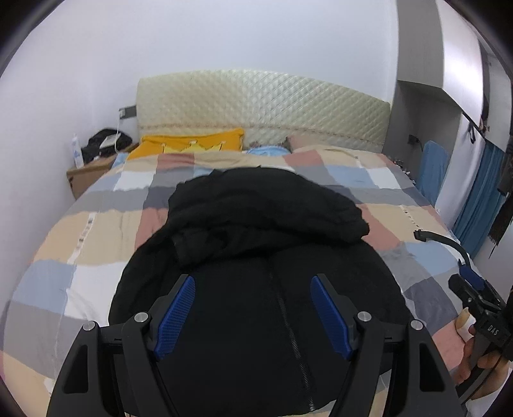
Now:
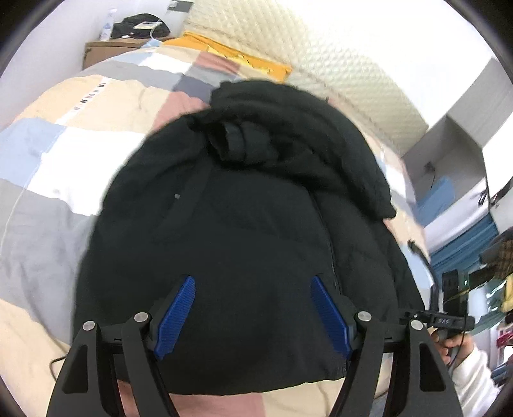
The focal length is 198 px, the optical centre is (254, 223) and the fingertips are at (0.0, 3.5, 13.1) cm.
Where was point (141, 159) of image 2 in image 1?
[122, 288]
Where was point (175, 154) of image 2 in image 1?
[145, 276]
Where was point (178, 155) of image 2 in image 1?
[146, 276]
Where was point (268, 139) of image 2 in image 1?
[206, 236]
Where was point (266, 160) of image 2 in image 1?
[212, 253]
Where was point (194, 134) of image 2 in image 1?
[153, 255]
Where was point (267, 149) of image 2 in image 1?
[208, 245]
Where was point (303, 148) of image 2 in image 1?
[236, 229]
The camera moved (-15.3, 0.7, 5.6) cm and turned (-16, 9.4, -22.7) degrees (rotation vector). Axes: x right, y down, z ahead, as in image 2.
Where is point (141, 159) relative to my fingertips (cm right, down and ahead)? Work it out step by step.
In image 1: (122, 288)
Lens distortion: too large to triangulate
Depth ≈ 19.8 cm
Right of the camera ≈ -13.3 cm
Down from the camera ≈ -7.6 cm
Offset = (right, down, depth) - fingertips = (-13.3, -7.6, 19.8) - (0.0, 3.5, 13.1) = (-13.3, -11.1, 6.7) cm
Between the fingers? no
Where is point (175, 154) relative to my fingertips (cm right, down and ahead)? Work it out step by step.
In image 1: (145, 276)
Lens distortion: too large to triangulate
Depth ≈ 22.6 cm
Right of the camera ≈ -9.9 cm
Down from the camera ≈ -8.8 cm
Offset = (right, down, depth) - fingertips = (-9.9, -8.8, 22.6) - (0.0, 3.5, 13.1) = (-9.9, -12.3, 9.5) cm
Between the fingers? no
